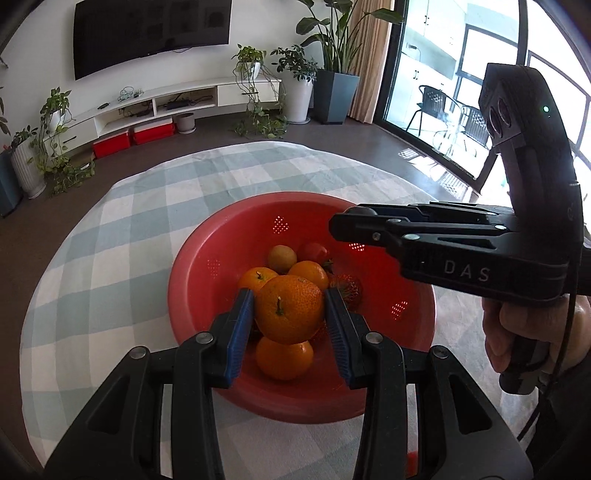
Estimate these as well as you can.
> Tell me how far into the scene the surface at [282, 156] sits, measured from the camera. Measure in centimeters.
39.6 centimeters or so.
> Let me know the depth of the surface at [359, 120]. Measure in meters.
Its depth is about 2.224 meters.
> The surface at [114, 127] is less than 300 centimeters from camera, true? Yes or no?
yes
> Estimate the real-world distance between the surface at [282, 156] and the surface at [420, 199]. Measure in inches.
They're about 10.3 inches apart.
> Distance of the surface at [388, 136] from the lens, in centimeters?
Approximately 204.0 centimeters.
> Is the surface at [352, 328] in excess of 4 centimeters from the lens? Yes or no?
yes
